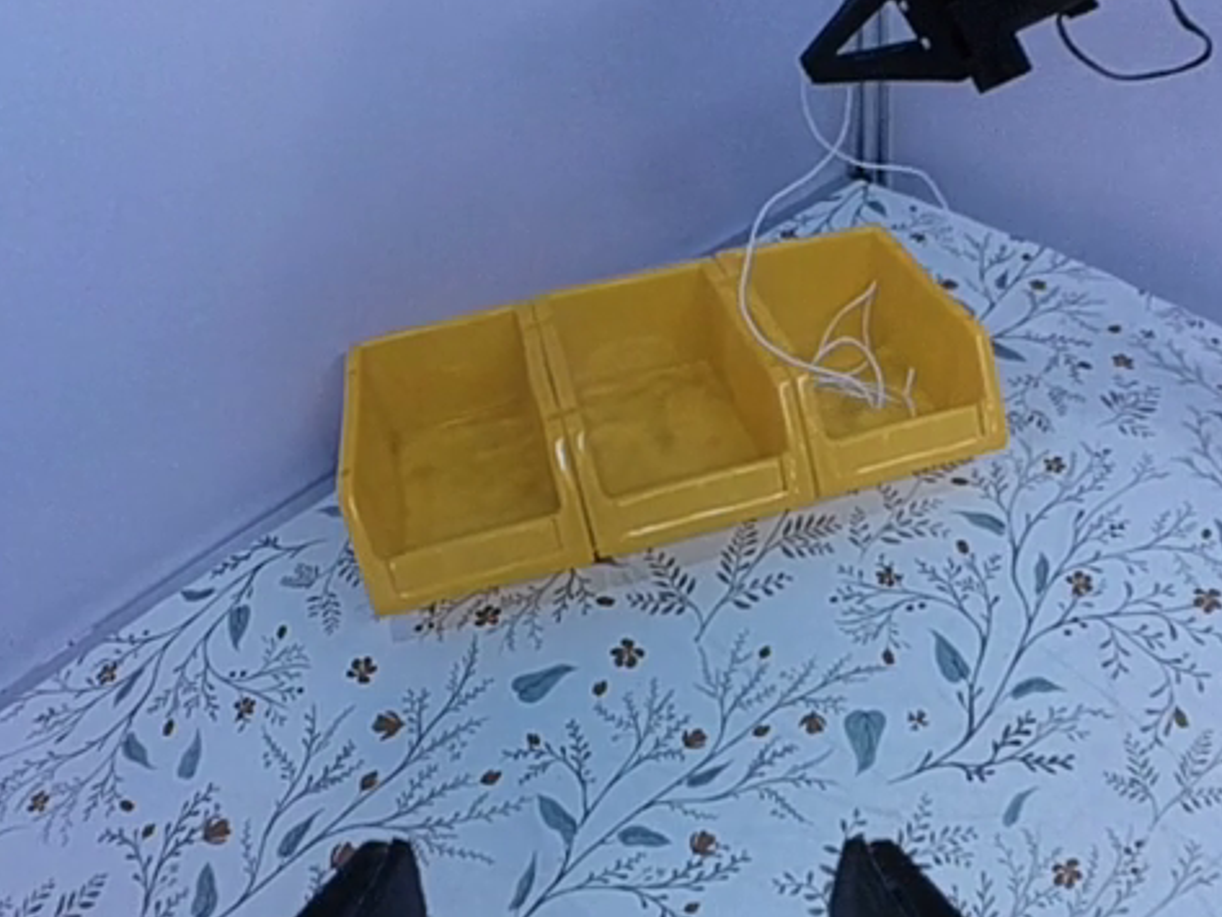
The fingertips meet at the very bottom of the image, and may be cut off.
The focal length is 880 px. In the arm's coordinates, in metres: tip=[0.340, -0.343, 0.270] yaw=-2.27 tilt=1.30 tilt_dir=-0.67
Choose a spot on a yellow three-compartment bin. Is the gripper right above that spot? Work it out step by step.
Yellow three-compartment bin: at (567, 430)
Where the gripper would land: below the picture
Offset right in the picture ≈ -0.050 m
Offset up in the picture ≈ 0.300 m
Picture right, in the arm's axes = (cos(yaw), sin(yaw)) = (cos(-2.27), sin(-2.27)) = (-0.644, -0.765)
Picture up, in the arm's axes = (-sin(yaw), cos(yaw)) = (0.765, -0.644)
Move = offset right · picture right + offset up · picture up = -0.050 · (-0.644, -0.765) + 0.300 · (0.765, -0.644) = (0.262, -0.155) m
New position = tip + move = (0.340, -0.343) + (0.262, -0.155) = (0.602, -0.498) m
Length of the move = √(0.262² + (-0.155)²) = 0.304 m
Lined up (within 0.02 m)? 0.304 ≥ 0.02, so no
